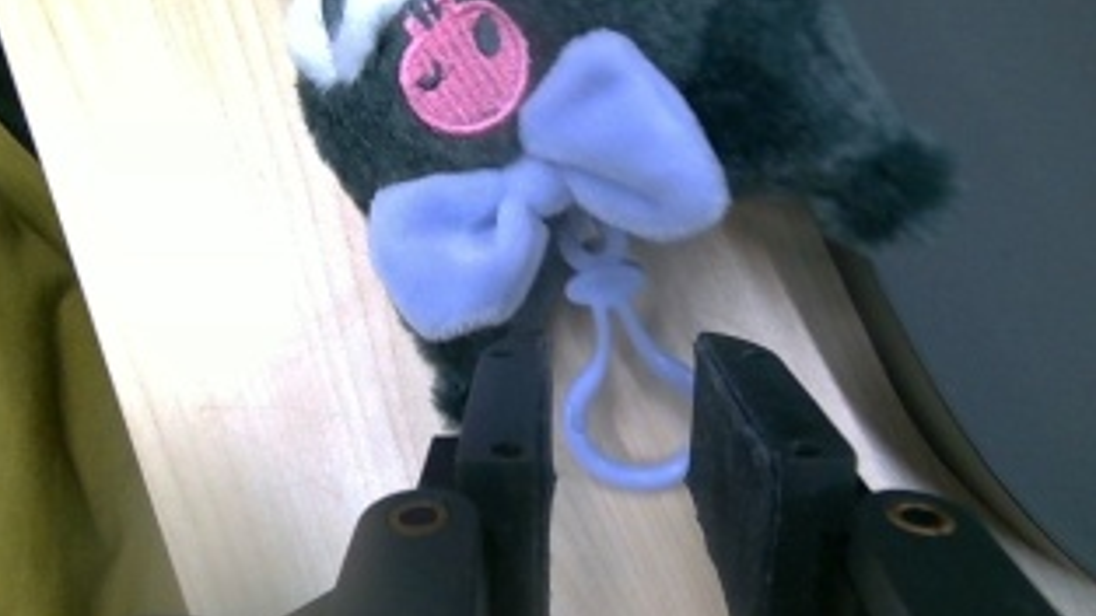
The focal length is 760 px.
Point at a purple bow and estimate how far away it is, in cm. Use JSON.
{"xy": [614, 159], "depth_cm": 9.8}
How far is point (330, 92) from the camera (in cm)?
11.2
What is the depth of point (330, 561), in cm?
15.4
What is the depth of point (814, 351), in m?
0.139
